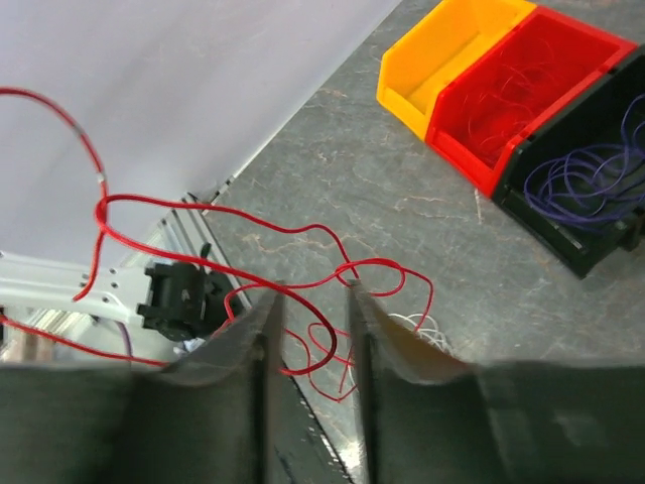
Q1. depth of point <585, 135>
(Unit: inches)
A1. Roughly 15.4 inches

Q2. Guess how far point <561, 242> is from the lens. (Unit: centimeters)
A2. Roughly 35.6 centimeters

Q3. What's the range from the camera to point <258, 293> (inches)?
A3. Roughly 22.7 inches

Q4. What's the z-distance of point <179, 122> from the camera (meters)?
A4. Roughly 0.685 meters

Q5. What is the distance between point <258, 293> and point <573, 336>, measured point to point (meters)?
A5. Roughly 0.391 meters

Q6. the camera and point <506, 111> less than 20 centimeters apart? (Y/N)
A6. N

